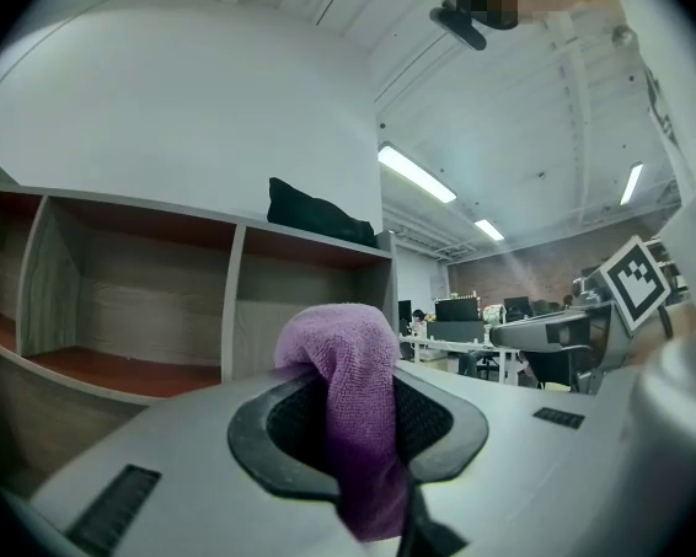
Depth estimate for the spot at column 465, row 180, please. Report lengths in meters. 2.15 meters or so.
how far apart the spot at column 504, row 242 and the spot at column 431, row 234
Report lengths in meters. approx 2.26 meters
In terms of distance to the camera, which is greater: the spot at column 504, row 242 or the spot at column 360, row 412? The spot at column 504, row 242 sits farther back.
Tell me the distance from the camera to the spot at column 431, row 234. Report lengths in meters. Its depth is about 3.76 meters.
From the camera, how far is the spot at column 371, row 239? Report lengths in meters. Close to 0.36 meters.
